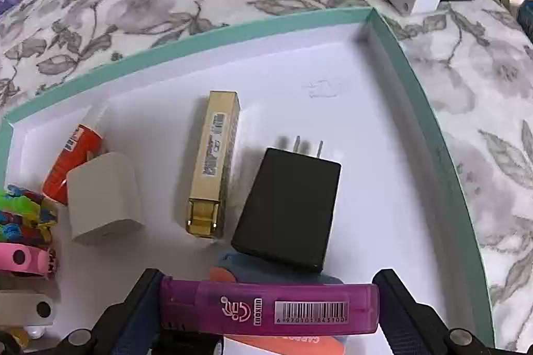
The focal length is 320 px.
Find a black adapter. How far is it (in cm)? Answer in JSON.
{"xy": [283, 225], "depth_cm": 13.6}
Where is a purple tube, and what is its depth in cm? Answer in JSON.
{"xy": [235, 309], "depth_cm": 10.0}
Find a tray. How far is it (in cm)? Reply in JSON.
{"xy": [333, 77], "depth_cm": 19.0}
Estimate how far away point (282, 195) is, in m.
0.14
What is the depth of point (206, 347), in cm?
12.2
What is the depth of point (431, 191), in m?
0.16
